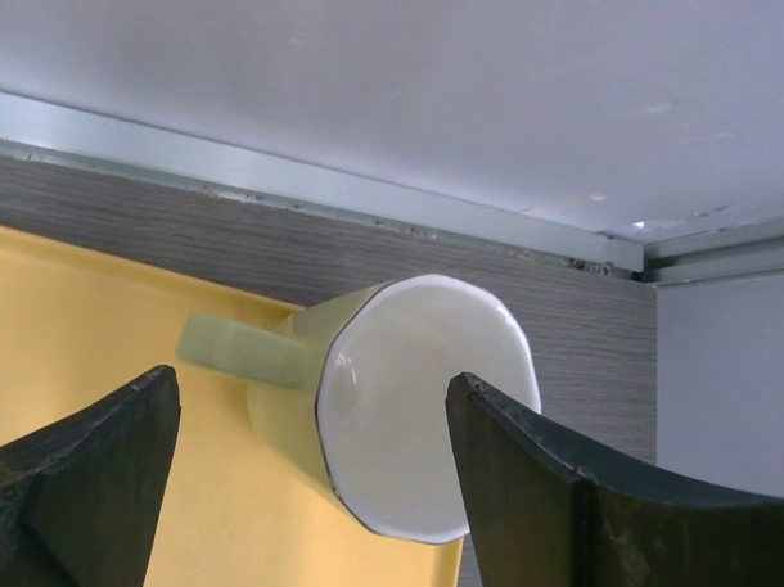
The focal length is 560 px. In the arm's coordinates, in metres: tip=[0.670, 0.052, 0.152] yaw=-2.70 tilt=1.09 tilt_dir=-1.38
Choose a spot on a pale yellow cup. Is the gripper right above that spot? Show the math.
Pale yellow cup: pixel (402, 410)
Going straight down, the gripper lands at: (301, 383)
Offset right in the picture ≈ 0.043 m
Offset up in the picture ≈ -0.008 m
Picture right, in the arm's axes = (cos(yaw), sin(yaw)) = (cos(-2.70), sin(-2.70)) = (-0.904, -0.427)
Picture up, in the arm's axes = (-sin(yaw), cos(yaw)) = (0.427, -0.904)
Move = offset right · picture right + offset up · picture up = 0.043 · (-0.904, -0.427) + (-0.008) · (0.427, -0.904) = (-0.042, -0.011) m
Target = tip + move = (0.670, 0.052) + (-0.042, -0.011) = (0.628, 0.041) m
Length of the move = √((-0.042)² + (-0.011)²) = 0.043 m
Lined up (within 0.02 m)? 0.043 ≥ 0.02, so no
